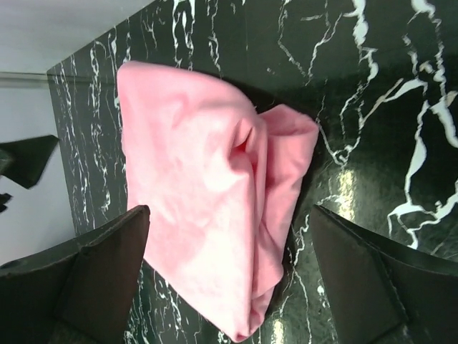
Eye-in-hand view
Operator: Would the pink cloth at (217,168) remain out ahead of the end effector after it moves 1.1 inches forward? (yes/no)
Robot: Yes.
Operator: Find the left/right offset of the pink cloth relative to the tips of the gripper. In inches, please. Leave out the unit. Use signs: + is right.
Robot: -0.4
